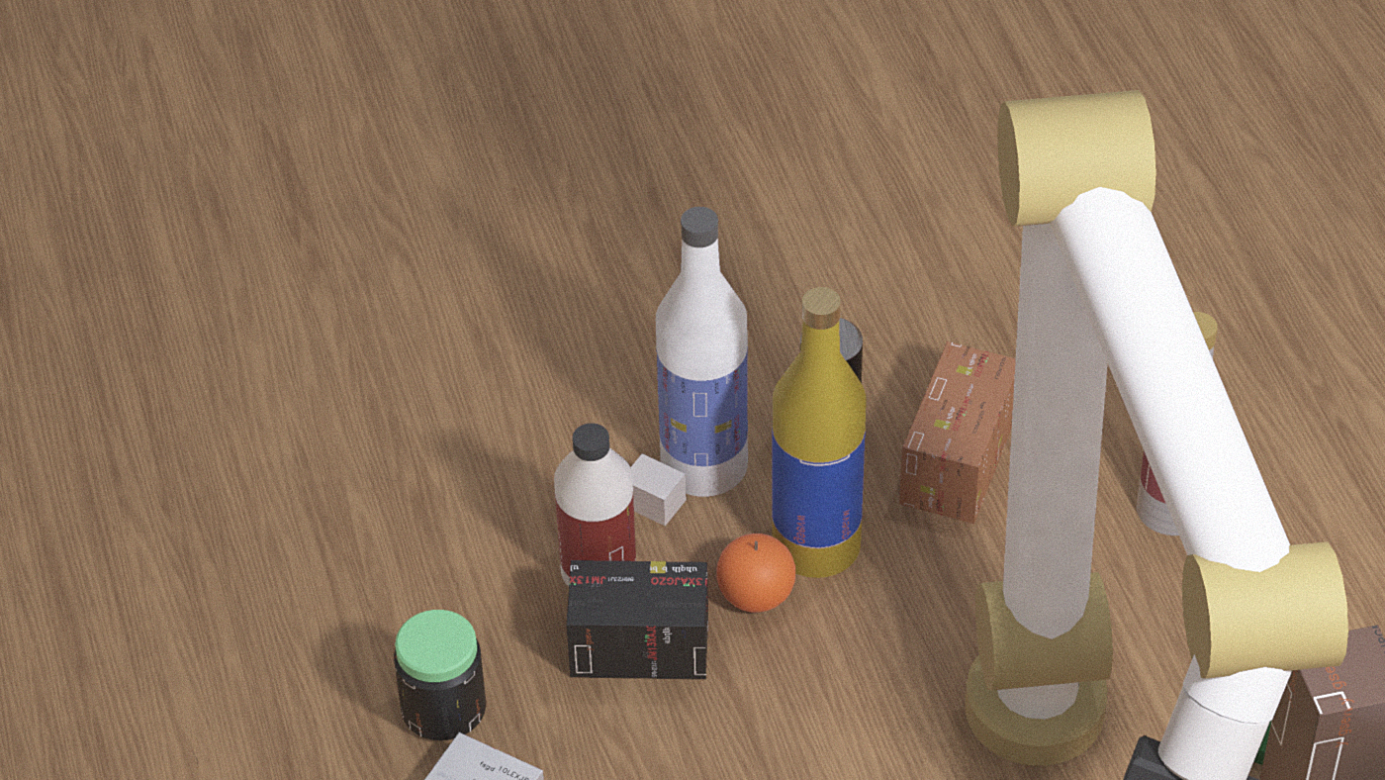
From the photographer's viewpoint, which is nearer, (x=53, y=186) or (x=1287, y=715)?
(x=1287, y=715)

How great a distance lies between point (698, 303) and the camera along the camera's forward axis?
2.632 meters

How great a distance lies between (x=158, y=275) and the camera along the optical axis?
2.976m

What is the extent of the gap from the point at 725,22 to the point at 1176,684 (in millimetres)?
895

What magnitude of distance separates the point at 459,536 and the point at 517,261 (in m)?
0.329

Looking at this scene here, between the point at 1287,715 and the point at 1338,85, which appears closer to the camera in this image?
the point at 1287,715

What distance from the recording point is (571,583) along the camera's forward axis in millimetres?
2635

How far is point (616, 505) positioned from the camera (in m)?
2.637

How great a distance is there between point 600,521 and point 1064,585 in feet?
1.317

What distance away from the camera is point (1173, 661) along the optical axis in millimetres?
2663

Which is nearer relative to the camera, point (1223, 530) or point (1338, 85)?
point (1223, 530)

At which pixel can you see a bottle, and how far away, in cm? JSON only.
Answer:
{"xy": [594, 502], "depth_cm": 262.7}

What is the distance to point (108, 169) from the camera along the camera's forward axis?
307.0 centimetres

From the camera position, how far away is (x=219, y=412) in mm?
2862

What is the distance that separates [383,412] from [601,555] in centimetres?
29.5

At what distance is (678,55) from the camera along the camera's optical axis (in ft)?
10.381

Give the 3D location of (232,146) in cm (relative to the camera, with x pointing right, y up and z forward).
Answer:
(-44.0, 23.4, 308.9)

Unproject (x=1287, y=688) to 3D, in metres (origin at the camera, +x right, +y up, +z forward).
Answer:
(0.452, -0.227, 2.451)
